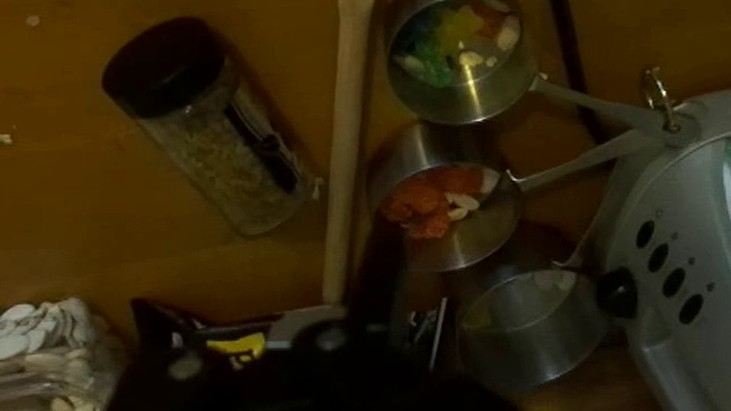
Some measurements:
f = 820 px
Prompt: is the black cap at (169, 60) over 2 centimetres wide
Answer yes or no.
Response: yes

